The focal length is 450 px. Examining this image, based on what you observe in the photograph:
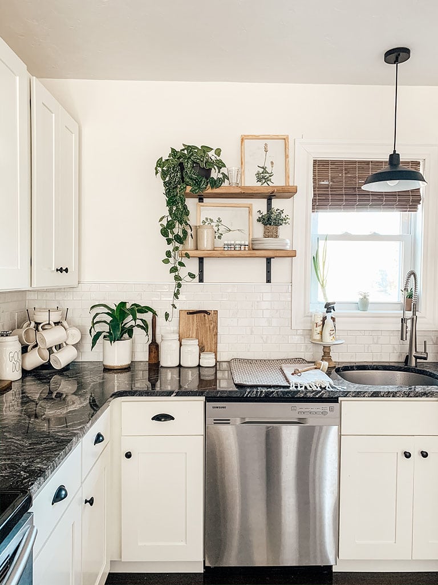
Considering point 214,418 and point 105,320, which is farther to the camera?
point 105,320

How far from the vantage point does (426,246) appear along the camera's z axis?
285cm

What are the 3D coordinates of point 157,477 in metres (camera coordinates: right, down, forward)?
(-0.30, 0.88, 2.17)

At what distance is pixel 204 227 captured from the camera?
8.73 feet

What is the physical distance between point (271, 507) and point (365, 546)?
512mm

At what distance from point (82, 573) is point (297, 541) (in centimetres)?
103

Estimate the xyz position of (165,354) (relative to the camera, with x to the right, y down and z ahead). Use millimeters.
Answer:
(-313, 360, 2643)

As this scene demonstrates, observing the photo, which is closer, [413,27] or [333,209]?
[413,27]

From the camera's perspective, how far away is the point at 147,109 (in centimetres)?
278

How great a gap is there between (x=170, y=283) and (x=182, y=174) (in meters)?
0.66

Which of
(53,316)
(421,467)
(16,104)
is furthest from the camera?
(53,316)

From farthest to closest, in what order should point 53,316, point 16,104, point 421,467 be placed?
point 53,316
point 421,467
point 16,104

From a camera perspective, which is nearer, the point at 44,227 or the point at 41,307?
the point at 44,227

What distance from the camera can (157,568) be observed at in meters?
2.26

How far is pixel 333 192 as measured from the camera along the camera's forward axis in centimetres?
286

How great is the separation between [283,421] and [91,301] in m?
1.38

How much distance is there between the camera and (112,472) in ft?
7.07

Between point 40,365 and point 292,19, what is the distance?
7.23ft

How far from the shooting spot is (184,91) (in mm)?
2779

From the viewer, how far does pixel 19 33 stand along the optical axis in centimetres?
221

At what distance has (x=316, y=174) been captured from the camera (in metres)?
2.85

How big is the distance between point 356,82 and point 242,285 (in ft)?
4.63

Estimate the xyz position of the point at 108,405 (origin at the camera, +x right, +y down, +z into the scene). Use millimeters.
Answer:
(-500, 513, 2059)
